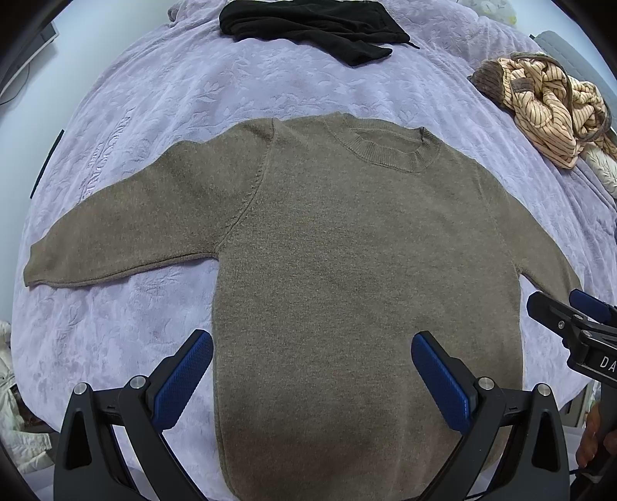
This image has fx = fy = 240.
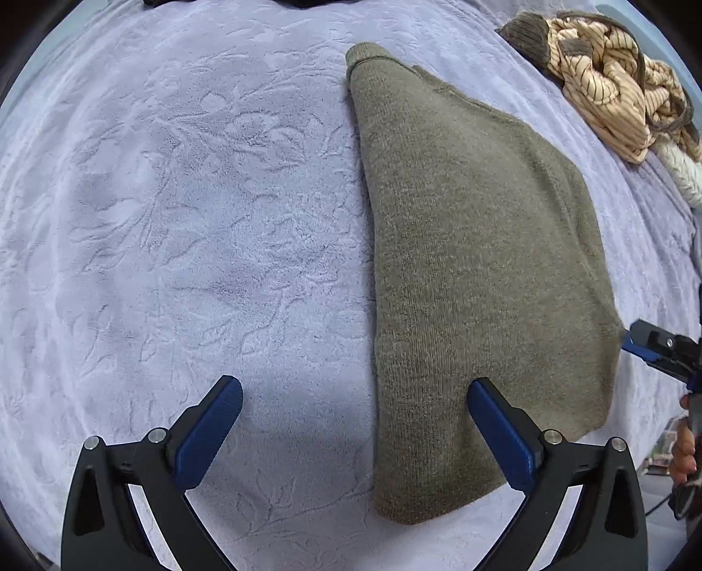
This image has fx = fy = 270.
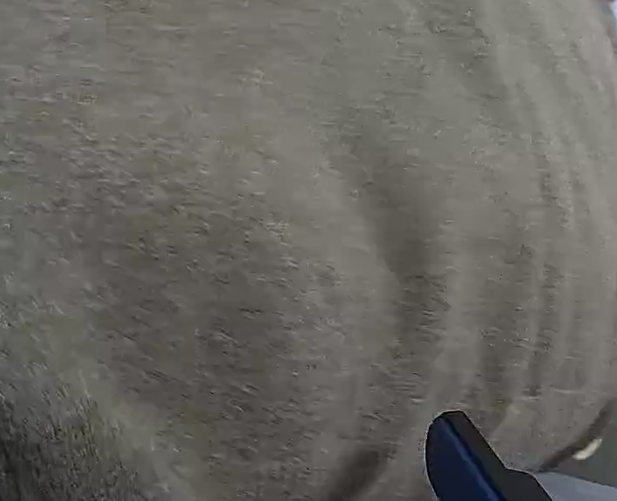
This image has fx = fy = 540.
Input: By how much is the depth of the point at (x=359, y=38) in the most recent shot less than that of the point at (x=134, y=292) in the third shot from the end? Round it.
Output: 6 centimetres.
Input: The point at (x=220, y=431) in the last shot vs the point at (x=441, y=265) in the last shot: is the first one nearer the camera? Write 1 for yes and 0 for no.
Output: 1
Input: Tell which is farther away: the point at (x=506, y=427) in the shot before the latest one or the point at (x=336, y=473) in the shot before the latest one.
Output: The point at (x=336, y=473) in the shot before the latest one.
